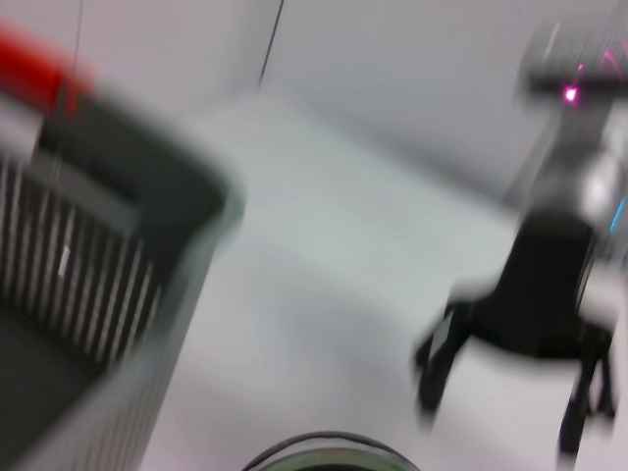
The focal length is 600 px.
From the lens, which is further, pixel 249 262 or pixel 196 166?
pixel 249 262

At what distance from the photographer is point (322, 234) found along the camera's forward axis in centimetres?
59.5

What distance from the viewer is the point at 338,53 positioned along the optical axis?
823 mm

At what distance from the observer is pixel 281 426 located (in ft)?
1.37

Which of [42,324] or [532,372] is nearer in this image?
[42,324]

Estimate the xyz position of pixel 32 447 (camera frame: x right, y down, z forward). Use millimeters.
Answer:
(-160, 122, 352)

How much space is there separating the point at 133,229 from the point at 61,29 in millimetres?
232

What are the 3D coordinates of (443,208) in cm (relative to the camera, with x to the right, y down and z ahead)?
(16.0, -3.7, 70.6)

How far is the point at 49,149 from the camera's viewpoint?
355mm

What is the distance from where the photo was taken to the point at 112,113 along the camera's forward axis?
0.32 metres

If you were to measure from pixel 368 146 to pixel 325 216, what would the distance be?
0.610ft

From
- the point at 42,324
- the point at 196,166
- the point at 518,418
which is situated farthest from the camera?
the point at 518,418

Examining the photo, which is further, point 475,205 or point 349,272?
point 475,205

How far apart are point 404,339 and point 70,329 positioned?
269 mm

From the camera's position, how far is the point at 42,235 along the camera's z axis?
15.02 inches

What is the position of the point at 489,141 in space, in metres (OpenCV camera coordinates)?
(0.244, -0.131, 0.806)

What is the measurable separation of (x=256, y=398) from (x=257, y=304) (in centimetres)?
9.1

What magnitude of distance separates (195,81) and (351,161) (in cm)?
20.8

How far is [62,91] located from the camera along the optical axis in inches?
12.93

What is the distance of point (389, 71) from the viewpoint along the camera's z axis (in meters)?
0.81

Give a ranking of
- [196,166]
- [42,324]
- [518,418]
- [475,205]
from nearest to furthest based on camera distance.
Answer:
[196,166] < [42,324] < [518,418] < [475,205]

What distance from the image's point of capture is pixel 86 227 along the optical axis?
36.4 centimetres

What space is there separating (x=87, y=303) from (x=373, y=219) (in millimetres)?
337
